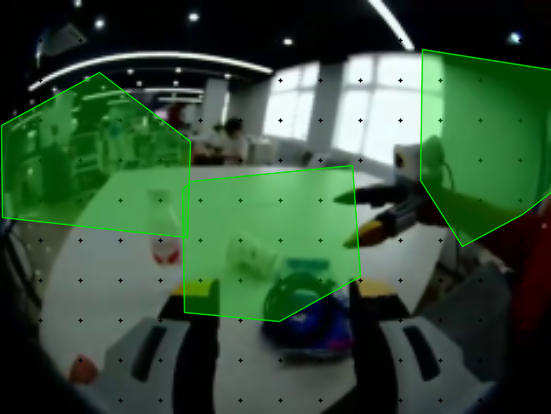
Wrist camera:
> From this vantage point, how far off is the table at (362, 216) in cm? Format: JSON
{"result_cm": 69.1}
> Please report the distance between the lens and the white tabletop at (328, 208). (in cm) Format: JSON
{"result_cm": 72.2}
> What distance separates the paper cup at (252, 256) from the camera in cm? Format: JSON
{"result_cm": 31.9}
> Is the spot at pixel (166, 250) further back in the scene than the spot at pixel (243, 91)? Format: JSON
{"result": false}
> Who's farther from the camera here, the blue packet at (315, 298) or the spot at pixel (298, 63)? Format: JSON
{"result": "spot at pixel (298, 63)"}
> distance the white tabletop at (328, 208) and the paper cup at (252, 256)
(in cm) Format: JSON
{"result_cm": 48.3}
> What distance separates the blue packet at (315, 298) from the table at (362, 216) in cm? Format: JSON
{"result_cm": 53.6}
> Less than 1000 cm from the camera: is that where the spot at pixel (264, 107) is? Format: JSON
{"result": true}
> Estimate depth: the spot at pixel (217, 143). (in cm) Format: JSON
{"result_cm": 273.1}
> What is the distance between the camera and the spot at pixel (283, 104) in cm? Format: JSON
{"result_cm": 382.6}
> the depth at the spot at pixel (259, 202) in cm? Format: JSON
{"result_cm": 66.9}
